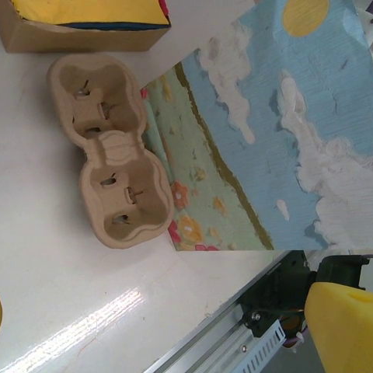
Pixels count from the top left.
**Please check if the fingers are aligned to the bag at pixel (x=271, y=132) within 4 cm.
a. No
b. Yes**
a

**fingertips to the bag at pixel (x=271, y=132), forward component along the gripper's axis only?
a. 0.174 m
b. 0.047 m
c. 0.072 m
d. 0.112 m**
a

